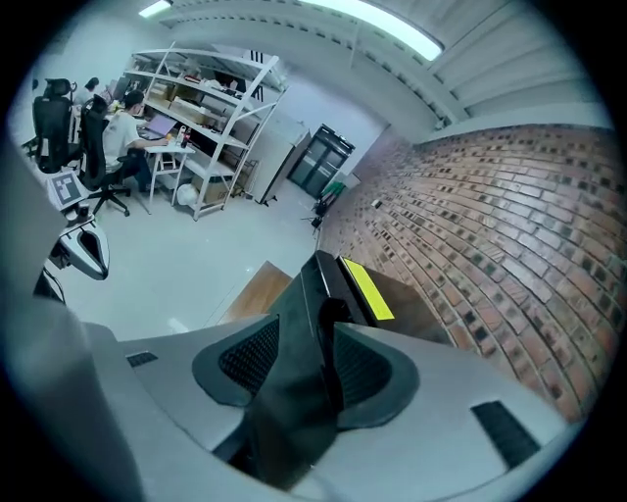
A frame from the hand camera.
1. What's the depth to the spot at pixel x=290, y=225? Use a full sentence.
The spot at pixel x=290, y=225 is at a depth of 323.9 centimeters.
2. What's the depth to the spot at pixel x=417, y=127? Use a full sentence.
The spot at pixel x=417, y=127 is at a depth of 135.9 centimeters.
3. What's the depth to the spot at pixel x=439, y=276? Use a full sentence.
The spot at pixel x=439, y=276 is at a depth of 56.2 centimeters.
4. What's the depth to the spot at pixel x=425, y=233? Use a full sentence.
The spot at pixel x=425, y=233 is at a depth of 78.2 centimeters.
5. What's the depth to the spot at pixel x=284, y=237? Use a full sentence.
The spot at pixel x=284, y=237 is at a depth of 268.2 centimeters.
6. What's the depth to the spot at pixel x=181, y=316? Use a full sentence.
The spot at pixel x=181, y=316 is at a depth of 84.8 centimeters.
